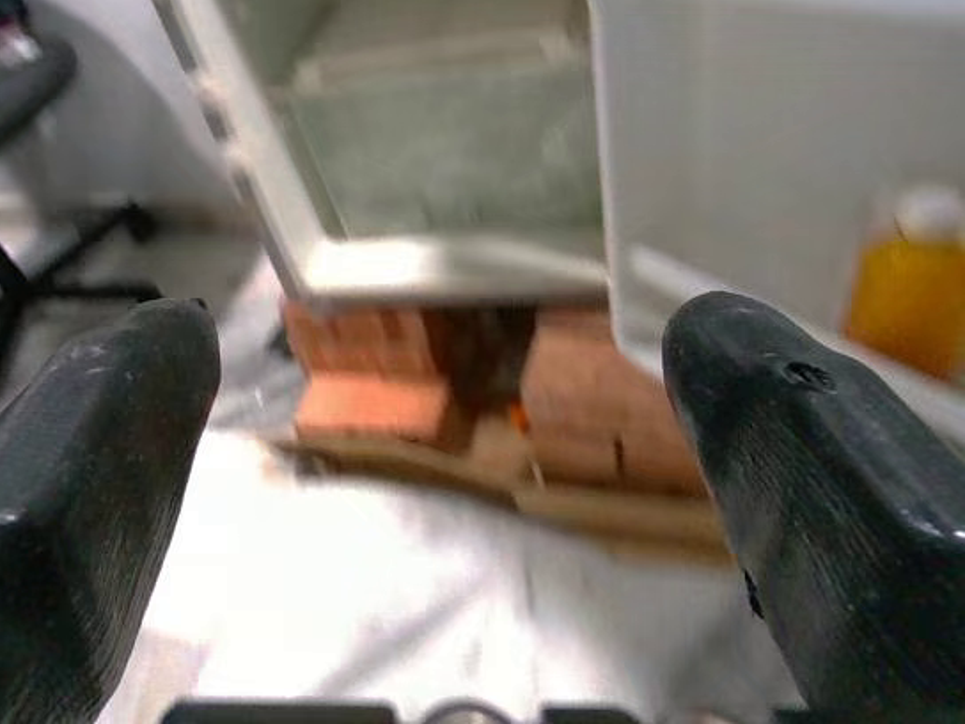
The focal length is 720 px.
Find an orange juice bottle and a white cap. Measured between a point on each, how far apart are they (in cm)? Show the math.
Orange juice bottle: pixel (907, 299), depth ~ 42.3 cm
White cap: pixel (932, 210), depth ~ 40.2 cm
Offset across the image ~ 5.0 cm
Depth offset = 42.3 - 40.2 = 2.1 cm
Total distance = sqrt(offset across the image**2 + depth offset**2) = sqrt(5.0**2 + 2.1**2) = 5.4 cm
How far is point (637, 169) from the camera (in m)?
0.520
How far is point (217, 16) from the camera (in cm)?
73.4
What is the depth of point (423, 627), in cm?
80.6
